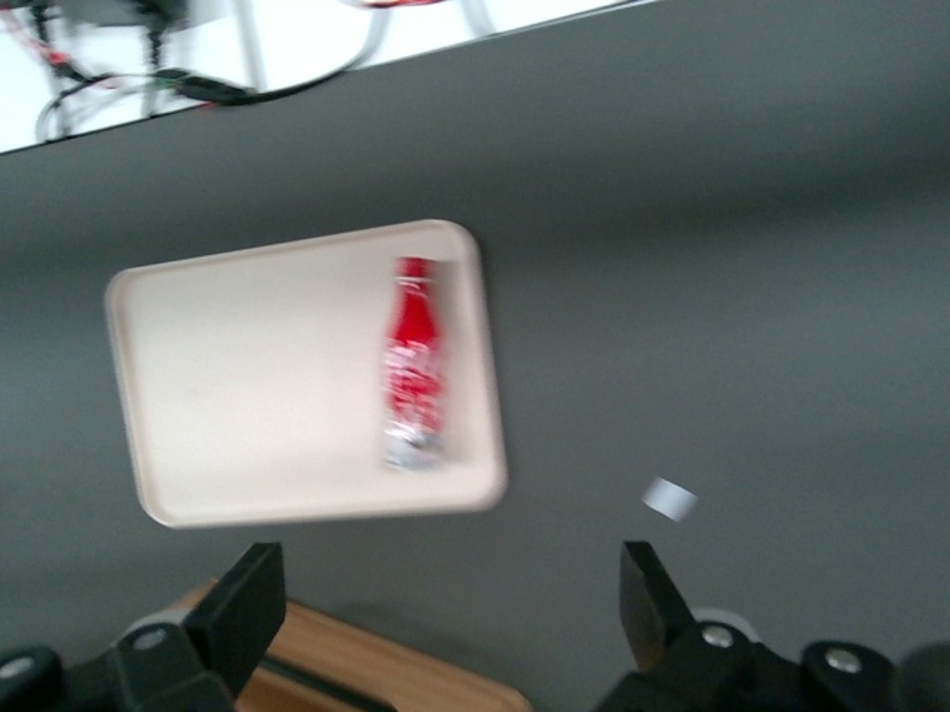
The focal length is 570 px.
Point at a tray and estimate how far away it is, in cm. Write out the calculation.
Position in the image: (224, 384)
Endpoints: (288, 243), (323, 520)
Size in the image = sqrt((323 - 288)**2 + (520 - 243)**2) = 279 px
Actual size ~ 27.2 cm
Depth = focal length * actual size / size in the image = 570 * 27.2 / 279 = 55.6 cm
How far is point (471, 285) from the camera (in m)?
0.526
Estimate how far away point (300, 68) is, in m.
0.537
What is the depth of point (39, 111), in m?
0.578
